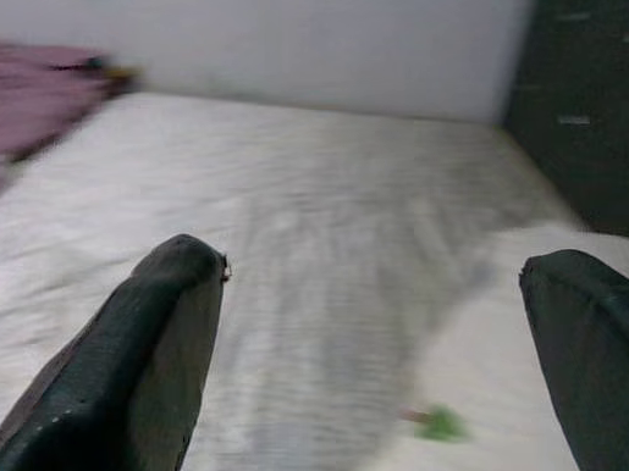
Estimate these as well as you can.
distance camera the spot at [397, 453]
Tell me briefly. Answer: 15.6 in, roughly.
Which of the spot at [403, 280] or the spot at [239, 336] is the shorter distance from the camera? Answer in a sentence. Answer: The nearer one is the spot at [239, 336].
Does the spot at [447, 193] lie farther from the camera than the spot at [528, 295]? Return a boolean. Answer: true
